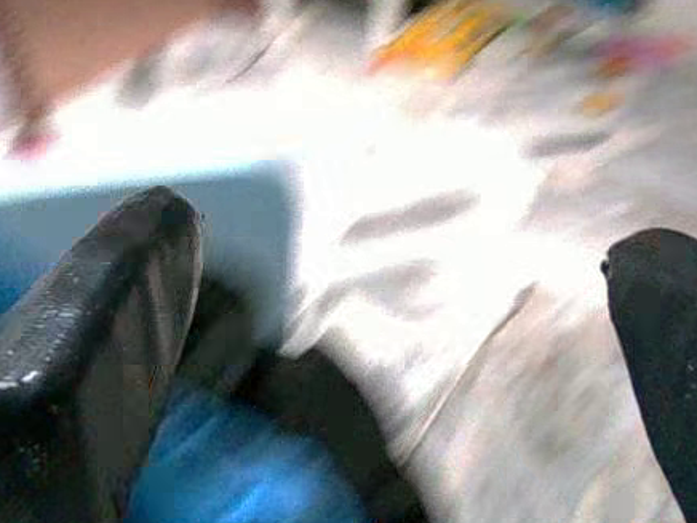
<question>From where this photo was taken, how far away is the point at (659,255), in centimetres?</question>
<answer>I'd estimate 8.9 cm.</answer>
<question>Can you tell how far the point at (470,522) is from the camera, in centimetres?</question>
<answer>Approximately 83.8 cm.</answer>
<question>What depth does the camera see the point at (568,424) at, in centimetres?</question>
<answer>Estimated at 92.6 cm.</answer>
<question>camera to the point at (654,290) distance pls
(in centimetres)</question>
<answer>8.7 cm from the camera.</answer>
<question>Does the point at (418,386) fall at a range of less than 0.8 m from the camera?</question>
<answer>nope</answer>
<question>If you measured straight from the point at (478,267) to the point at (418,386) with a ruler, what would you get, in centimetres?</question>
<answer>They're about 27.0 cm apart.</answer>
